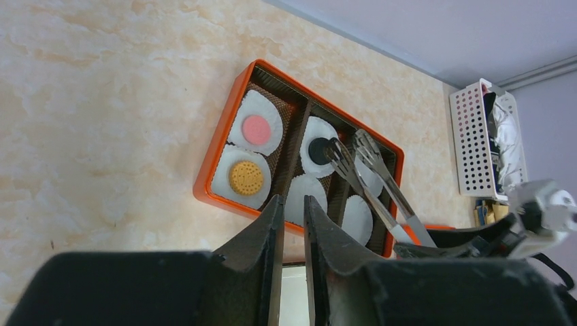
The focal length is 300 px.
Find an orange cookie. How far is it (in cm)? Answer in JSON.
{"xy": [245, 176], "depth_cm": 40.4}
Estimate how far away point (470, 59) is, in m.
0.718
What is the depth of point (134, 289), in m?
0.031
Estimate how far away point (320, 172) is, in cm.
47.7
